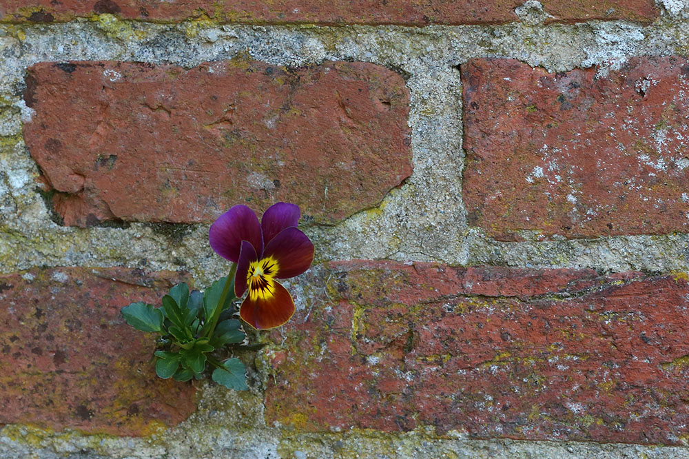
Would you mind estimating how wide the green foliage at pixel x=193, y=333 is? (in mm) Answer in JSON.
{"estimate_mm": 75}
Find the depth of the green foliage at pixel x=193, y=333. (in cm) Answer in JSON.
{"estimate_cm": 50.6}
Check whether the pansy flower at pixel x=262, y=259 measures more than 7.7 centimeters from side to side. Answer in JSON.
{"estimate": false}
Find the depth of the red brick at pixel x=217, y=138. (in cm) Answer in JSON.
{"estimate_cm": 52.8}
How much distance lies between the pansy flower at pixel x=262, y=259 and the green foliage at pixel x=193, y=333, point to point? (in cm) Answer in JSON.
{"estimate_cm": 6.7}
